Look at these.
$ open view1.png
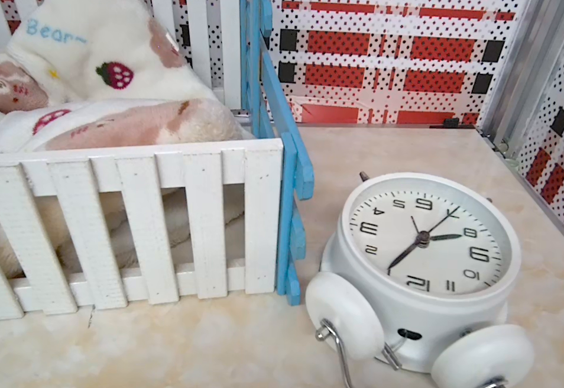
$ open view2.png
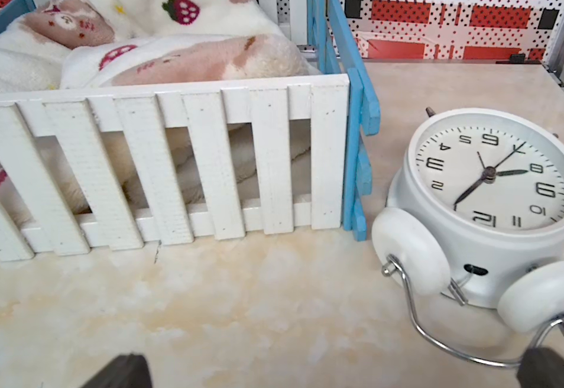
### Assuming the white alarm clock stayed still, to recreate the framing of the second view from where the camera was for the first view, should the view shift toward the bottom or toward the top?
toward the bottom

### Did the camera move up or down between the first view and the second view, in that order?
down

